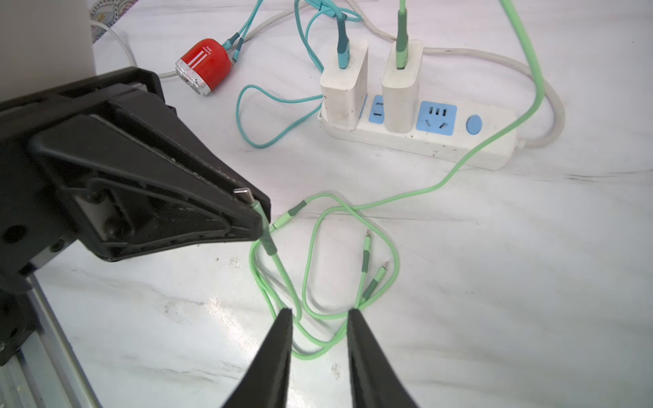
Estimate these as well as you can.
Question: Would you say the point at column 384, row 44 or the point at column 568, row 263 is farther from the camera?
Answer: the point at column 384, row 44

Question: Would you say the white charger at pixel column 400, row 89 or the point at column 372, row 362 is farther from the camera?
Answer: the white charger at pixel column 400, row 89

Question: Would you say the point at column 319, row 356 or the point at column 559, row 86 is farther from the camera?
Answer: the point at column 559, row 86

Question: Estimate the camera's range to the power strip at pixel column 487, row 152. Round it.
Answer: 21 cm

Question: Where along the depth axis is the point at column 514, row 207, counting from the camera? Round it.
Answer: 22 cm

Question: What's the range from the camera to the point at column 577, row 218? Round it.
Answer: 20 cm

